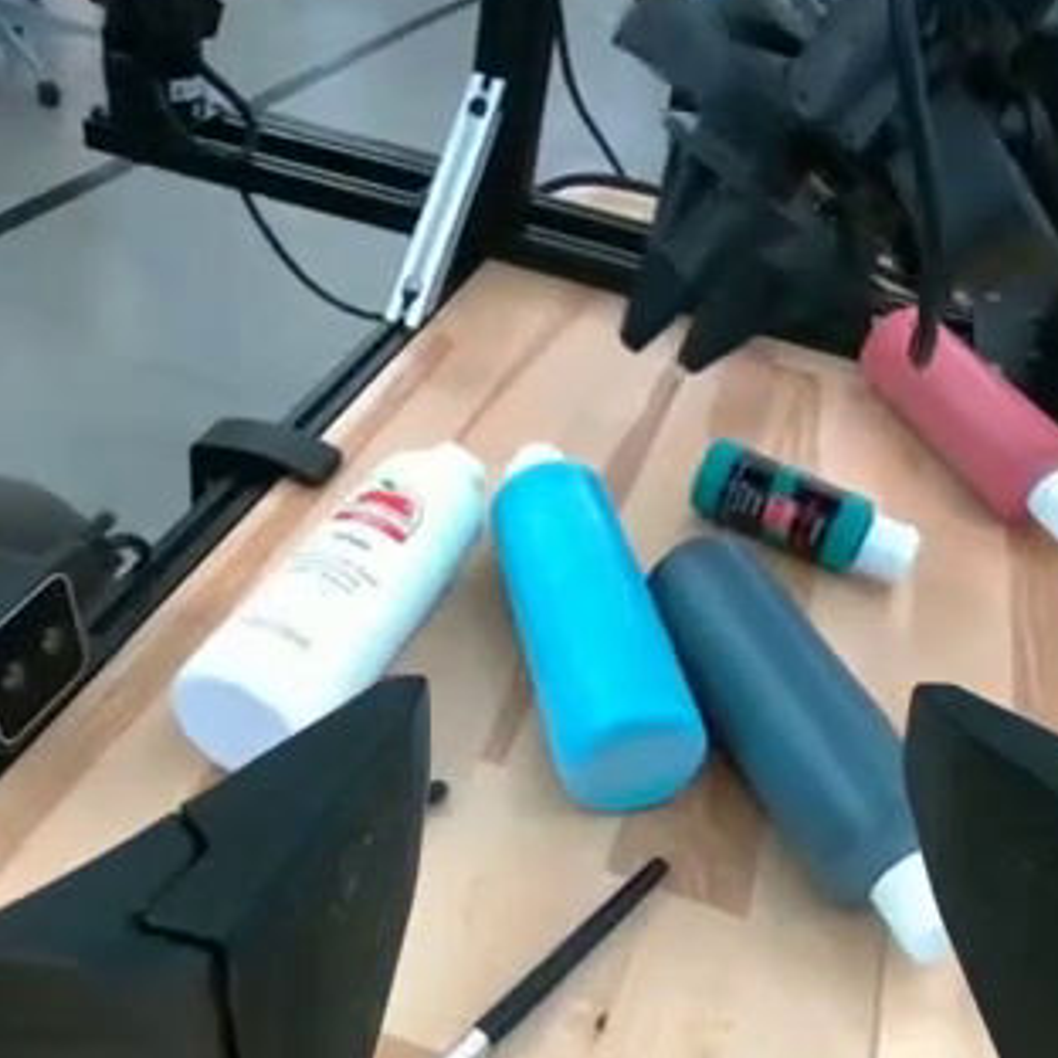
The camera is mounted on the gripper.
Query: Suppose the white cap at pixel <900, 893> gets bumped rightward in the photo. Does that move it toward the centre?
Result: No.
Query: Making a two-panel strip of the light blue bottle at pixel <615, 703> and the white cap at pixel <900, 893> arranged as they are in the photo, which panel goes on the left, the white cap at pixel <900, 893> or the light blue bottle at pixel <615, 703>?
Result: The light blue bottle.
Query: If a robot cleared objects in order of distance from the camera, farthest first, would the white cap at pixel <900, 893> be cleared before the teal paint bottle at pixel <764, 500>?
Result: No.
